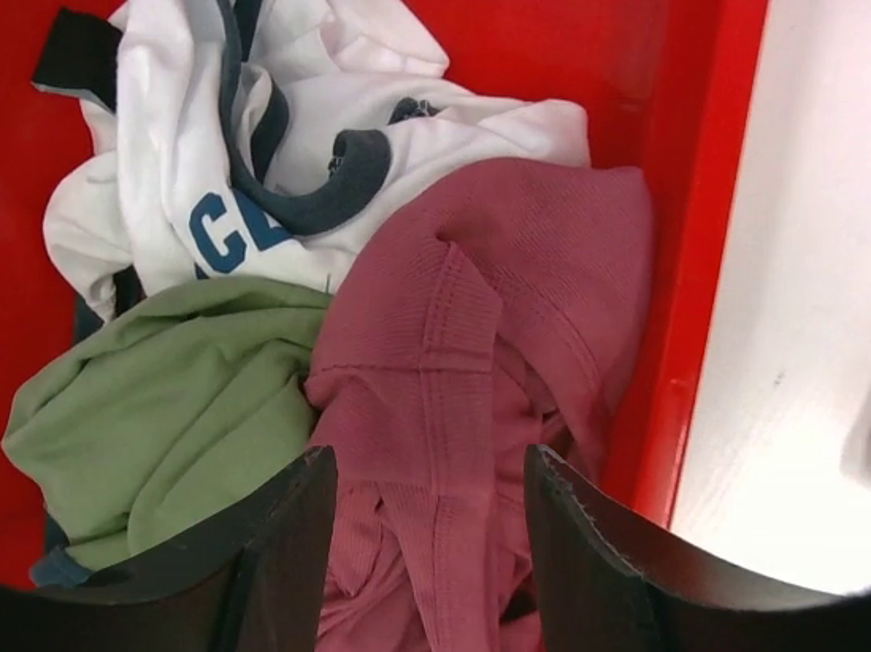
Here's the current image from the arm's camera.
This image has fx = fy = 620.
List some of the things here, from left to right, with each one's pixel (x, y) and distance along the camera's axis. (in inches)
1. white shirt: [156, 195], 9.0 in
2. green cloth: [180, 408], 8.6 in

